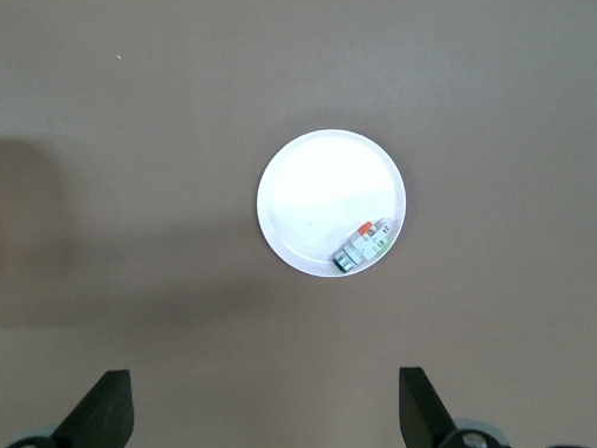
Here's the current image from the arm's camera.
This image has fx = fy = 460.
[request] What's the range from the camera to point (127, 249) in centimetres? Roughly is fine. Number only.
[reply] 59
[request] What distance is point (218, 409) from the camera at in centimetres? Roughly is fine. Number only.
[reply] 63
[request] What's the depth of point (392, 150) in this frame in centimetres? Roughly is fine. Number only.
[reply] 57
